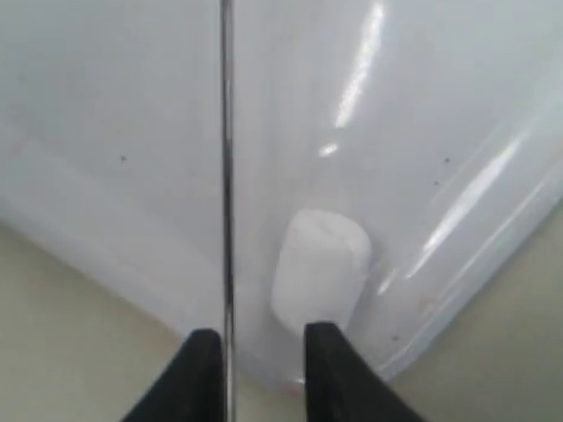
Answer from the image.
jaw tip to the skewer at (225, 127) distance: 58 mm
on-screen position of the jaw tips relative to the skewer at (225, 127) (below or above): below
